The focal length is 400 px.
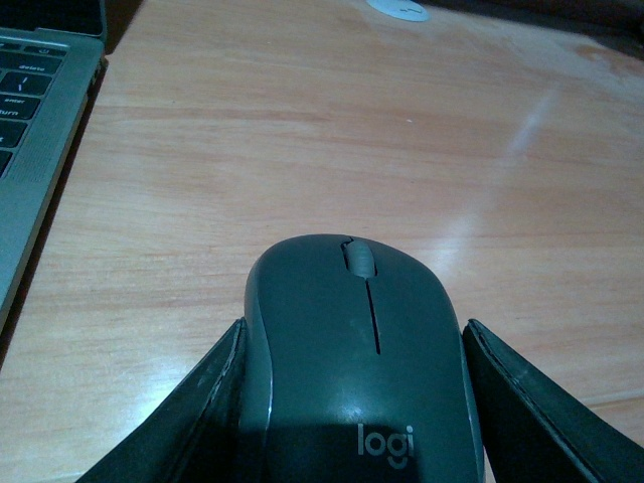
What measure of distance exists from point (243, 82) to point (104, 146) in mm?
94

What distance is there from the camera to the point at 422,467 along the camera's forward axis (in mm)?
72

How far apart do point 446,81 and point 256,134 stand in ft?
0.583

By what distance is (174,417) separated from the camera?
0.223 ft

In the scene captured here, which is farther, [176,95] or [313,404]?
[176,95]

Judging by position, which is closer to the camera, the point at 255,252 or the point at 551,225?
the point at 255,252

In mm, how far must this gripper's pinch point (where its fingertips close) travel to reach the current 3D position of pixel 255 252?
64

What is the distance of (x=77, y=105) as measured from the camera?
167 millimetres

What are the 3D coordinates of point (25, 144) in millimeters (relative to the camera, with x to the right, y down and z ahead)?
(-108, -37, 145)

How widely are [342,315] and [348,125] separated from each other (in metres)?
0.161

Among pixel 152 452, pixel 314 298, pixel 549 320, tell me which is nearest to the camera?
pixel 152 452

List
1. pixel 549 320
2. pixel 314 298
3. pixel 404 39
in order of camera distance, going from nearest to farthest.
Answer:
1. pixel 314 298
2. pixel 549 320
3. pixel 404 39

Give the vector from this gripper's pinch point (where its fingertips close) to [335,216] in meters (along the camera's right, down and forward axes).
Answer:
(-0.002, -0.035, 0.075)

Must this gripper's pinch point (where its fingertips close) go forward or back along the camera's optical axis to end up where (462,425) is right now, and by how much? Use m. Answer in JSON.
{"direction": "back", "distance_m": 0.020}

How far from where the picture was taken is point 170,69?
0.224 metres

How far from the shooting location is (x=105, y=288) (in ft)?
0.416

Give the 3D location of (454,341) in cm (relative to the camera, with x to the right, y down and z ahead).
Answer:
(3.1, 2.3, 9.5)

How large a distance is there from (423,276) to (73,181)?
13.5cm

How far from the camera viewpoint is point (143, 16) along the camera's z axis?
0.849 feet

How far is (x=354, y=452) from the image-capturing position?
0.235 ft

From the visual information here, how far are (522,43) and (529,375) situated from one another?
0.445 meters

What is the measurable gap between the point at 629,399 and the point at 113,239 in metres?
0.197

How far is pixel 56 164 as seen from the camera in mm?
142

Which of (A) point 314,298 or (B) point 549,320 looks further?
(B) point 549,320

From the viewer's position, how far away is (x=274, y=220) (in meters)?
0.165

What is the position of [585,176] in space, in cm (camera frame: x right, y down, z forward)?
(17.0, -4.5, 25.7)

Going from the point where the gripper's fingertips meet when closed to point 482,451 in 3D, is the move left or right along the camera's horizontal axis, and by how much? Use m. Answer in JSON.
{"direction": "right", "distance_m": 0.025}
